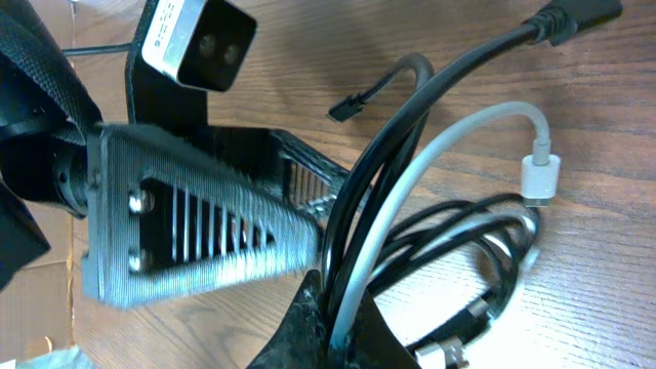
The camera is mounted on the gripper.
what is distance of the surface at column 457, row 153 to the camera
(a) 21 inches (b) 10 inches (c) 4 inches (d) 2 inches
b
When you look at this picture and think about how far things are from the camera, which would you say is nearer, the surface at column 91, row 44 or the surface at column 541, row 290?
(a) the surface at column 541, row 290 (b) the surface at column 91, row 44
a
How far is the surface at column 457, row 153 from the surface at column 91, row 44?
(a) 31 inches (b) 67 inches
a
